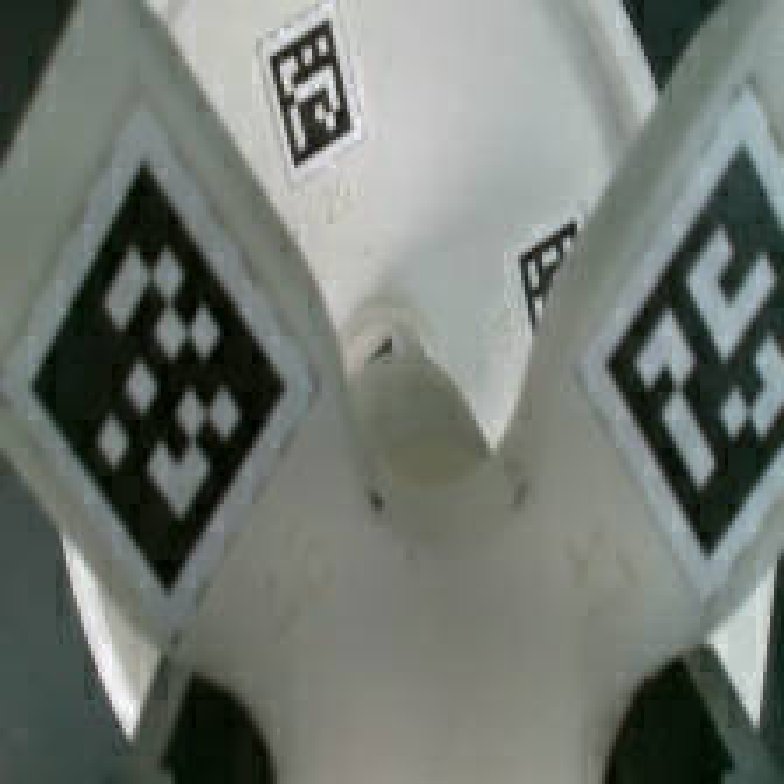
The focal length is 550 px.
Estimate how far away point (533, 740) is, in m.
0.071
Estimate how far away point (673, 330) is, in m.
0.061
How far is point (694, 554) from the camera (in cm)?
6.6
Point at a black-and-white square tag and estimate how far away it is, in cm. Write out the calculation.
Position in the image: (306, 68)
Opposite edges: (270, 103), (351, 82)
Size in pixels = sqrt((351 - 270)**2 + (103 - 82)**2) = 84 px
Actual size ~ 2.7 cm
Distance = focal length * actual size / size in pixels = 550 * 2.7 / 84 = 17.7 cm
